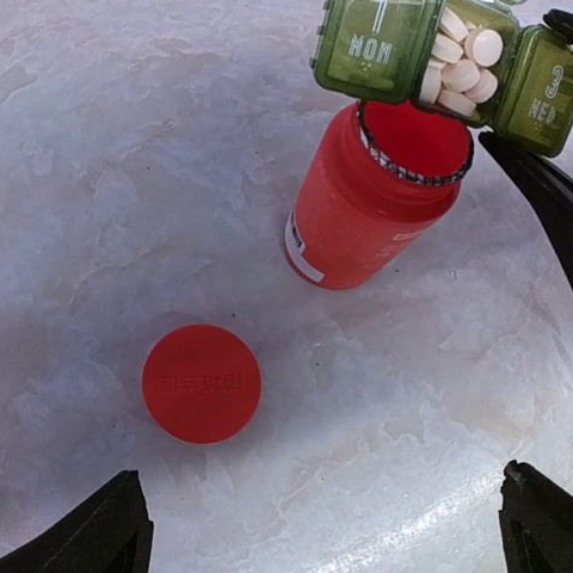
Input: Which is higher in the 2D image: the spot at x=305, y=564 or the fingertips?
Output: the fingertips
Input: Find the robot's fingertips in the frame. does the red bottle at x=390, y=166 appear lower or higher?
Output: higher
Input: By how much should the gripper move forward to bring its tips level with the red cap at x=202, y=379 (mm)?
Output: 73 millimeters
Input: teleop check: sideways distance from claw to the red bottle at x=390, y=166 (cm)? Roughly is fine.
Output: right 2 centimeters
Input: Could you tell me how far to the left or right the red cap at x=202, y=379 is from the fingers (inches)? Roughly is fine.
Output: left 2 inches
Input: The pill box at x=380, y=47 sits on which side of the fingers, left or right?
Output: right
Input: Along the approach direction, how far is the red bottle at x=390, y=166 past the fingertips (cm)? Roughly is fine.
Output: 6 centimeters
